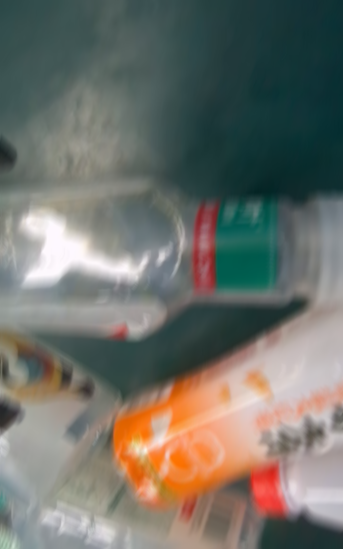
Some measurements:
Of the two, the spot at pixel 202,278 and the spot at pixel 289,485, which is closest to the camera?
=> the spot at pixel 202,278
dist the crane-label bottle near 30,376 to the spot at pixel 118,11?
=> 0.172 meters
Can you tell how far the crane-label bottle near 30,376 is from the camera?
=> 0.167 meters
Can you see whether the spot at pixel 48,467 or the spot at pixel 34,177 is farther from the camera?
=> the spot at pixel 34,177
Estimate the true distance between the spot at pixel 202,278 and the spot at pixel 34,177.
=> 0.114 meters
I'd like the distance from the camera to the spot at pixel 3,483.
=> 0.154 meters
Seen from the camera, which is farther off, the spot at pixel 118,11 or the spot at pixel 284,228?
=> the spot at pixel 118,11
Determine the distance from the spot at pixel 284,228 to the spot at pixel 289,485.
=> 0.140 meters
